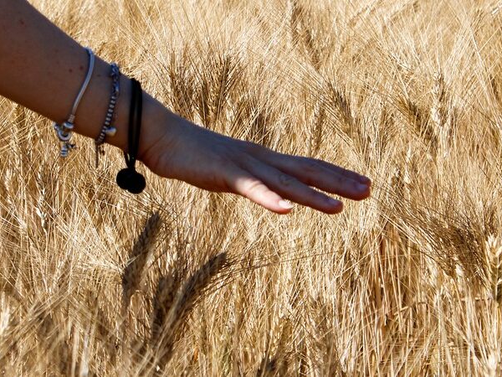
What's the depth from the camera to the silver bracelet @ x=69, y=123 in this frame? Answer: Maybe 103.9 cm.
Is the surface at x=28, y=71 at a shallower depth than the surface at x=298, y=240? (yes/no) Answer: Yes
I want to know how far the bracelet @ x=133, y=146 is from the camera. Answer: Somewhere near 105.0 cm.
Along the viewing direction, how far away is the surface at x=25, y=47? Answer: The depth is 100.6 cm.
